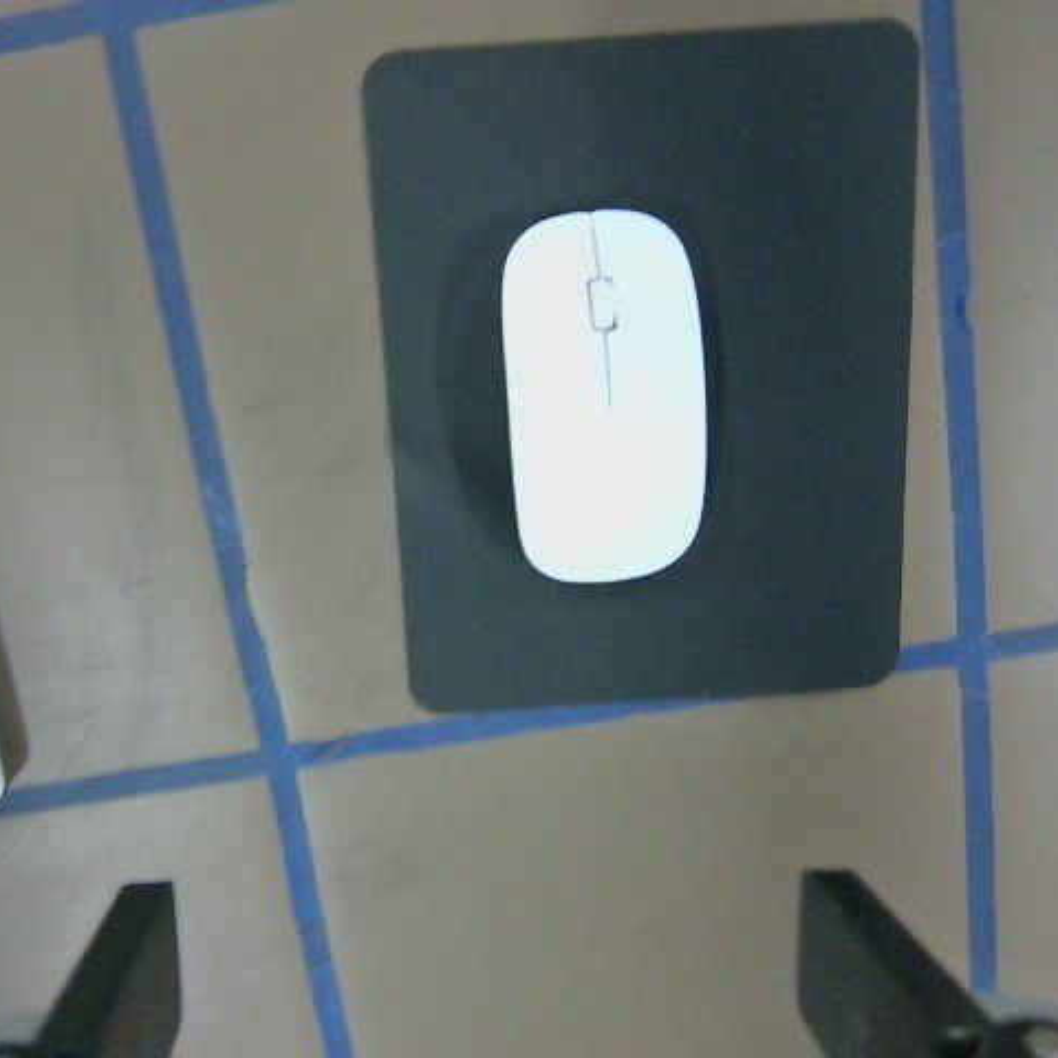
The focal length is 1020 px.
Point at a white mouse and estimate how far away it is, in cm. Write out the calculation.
Pixel: (605, 347)
Opposite edges: (592, 213), (621, 580)
Apparent size = √((621 − 592)² + (580 − 213)²) = 368 px
Real size ≈ 11.2 cm
Distance from the camera = focal length × real size / apparent size = 1020 × 11.2 / 368 = 31.0 cm
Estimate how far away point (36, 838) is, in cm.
35.0
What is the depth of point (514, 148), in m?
0.303
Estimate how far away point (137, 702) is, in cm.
33.9
